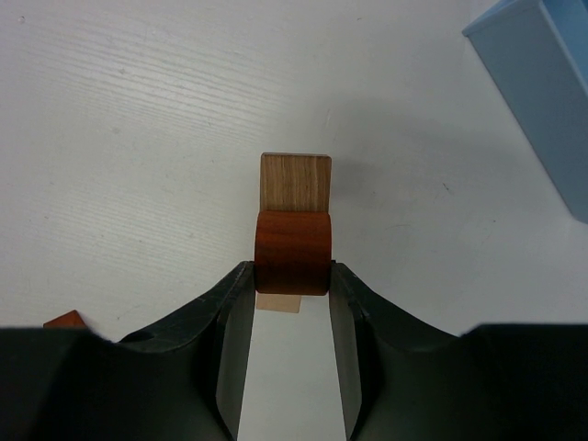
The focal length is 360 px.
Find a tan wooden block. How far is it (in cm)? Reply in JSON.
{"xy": [294, 182], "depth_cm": 15.4}
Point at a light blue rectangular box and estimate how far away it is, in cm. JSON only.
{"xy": [542, 92], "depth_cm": 21.0}
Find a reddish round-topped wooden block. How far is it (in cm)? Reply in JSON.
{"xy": [292, 251], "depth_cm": 14.3}
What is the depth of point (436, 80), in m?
0.243
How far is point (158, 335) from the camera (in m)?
0.073
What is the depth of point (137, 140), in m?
0.246
